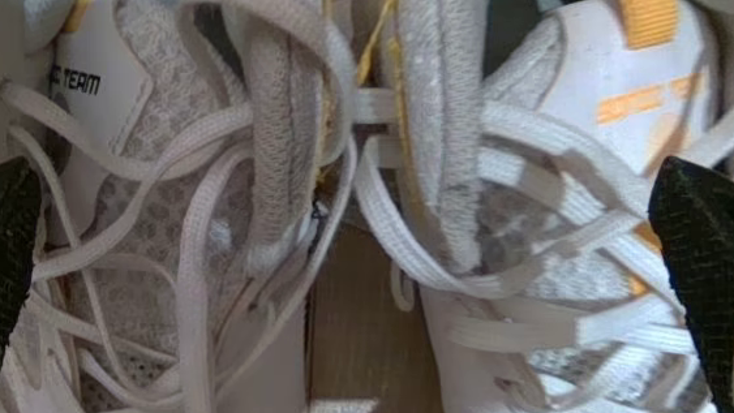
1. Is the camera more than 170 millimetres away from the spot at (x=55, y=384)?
Yes
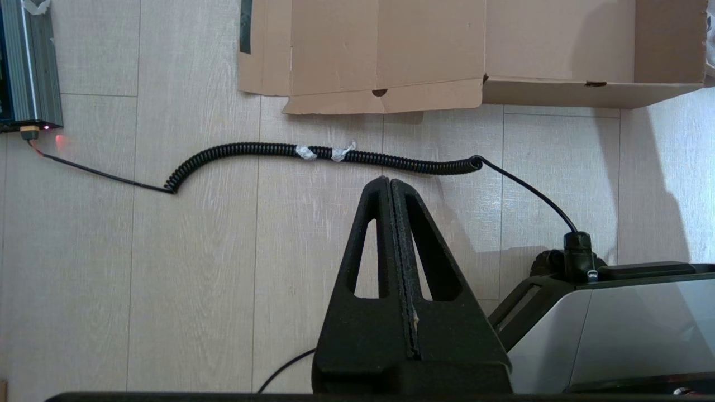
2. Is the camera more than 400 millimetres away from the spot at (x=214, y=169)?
Yes
